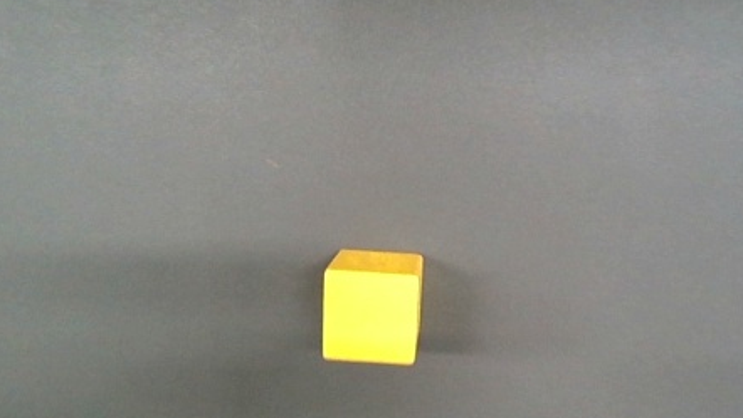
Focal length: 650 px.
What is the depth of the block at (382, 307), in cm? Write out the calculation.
Physical size ≈ 5.0 cm
Opposite edges: (321, 304), (421, 310)
Apparent size = √((421 − 321)² + (310 − 304)²) = 100 px
Depth = focal length × physical size ÷ apparent size = 650 × 5.0 ÷ 100 = 32.5 cm
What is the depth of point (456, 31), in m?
0.354
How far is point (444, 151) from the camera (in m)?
0.366
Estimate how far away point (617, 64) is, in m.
0.356
